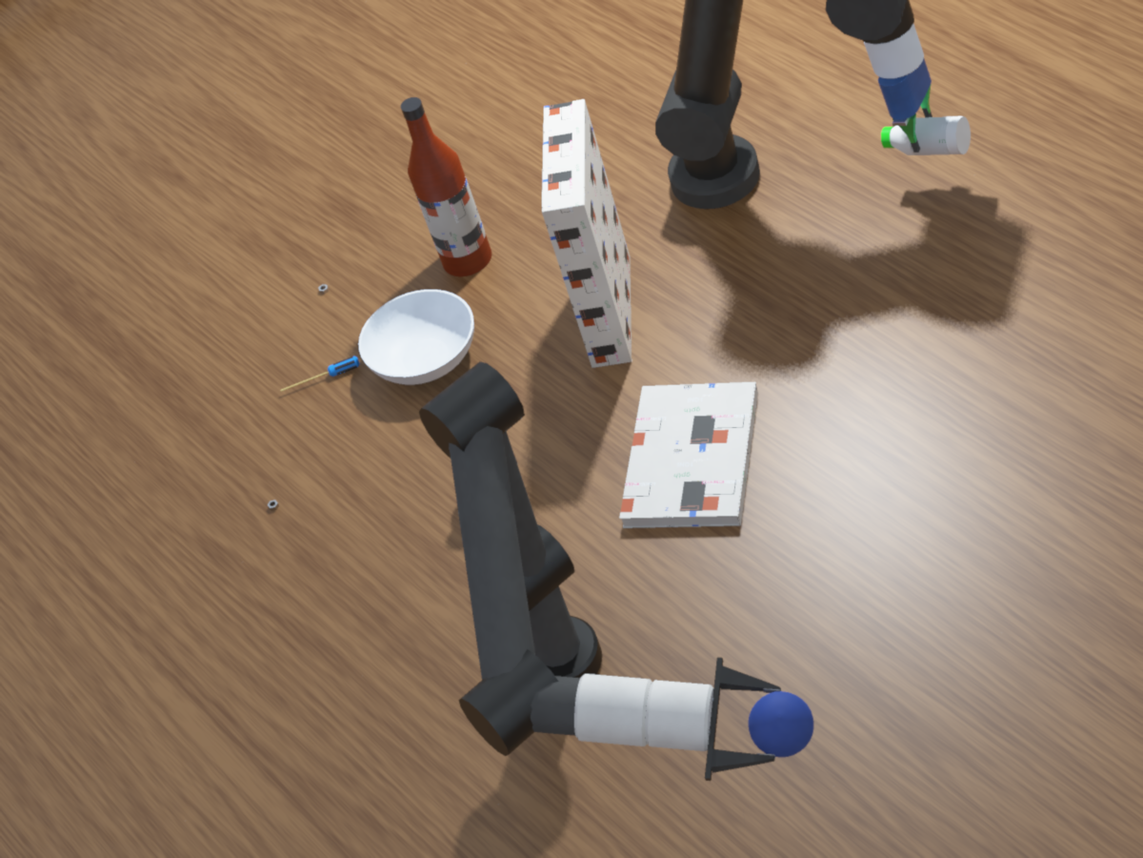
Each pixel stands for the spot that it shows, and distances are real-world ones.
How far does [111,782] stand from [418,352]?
2.494 ft

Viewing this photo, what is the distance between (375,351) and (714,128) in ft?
1.882

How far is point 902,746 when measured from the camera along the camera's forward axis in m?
2.553

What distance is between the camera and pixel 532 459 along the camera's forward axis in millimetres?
2977

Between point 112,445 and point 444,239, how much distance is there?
22.08 inches

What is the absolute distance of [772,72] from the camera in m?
3.391

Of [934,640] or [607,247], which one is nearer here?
[934,640]

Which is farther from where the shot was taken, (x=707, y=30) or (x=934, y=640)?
(x=707, y=30)

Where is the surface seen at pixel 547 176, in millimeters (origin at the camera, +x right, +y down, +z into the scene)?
(-32, -329, 2889)

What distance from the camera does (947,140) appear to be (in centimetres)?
303.4

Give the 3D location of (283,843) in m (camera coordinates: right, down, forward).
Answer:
(-0.346, 0.498, 2.660)

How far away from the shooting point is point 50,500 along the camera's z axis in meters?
3.136

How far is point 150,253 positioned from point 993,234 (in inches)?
51.09

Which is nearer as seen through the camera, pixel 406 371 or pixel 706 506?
pixel 706 506

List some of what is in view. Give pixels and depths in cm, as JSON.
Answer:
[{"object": "screwdriver", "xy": [334, 369], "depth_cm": 315.8}, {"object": "bottle", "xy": [445, 197], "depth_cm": 313.3}]

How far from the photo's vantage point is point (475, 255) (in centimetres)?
322.5

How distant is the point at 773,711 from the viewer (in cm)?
222.0

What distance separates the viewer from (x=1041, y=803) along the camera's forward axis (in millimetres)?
2465
